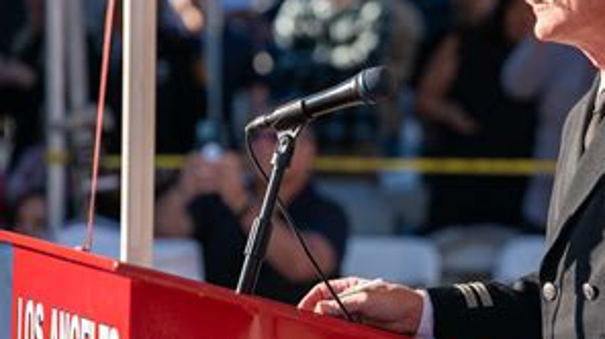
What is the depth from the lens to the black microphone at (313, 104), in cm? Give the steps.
Edges: (247, 131), (388, 71)
True span parallel to the image plane: about 25.0 cm
Span in the image = sqrt((388 - 247)^2 + (131 - 71)^2) = 153 px
Focal length: about 3990 px
Depth = focal length * true span / span in the image = 3990 * 25.0 / 153 = 652.0 cm
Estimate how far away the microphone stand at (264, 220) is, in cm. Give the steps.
Edges: (289, 128), (242, 293)
True span parallel to the image plane: about 28.1 cm
Span in the image = sqrt((289 - 242)^2 + (293 - 128)^2) = 172 px
Depth = focal length * true span / span in the image = 3990 * 28.1 / 172 = 651.9 cm
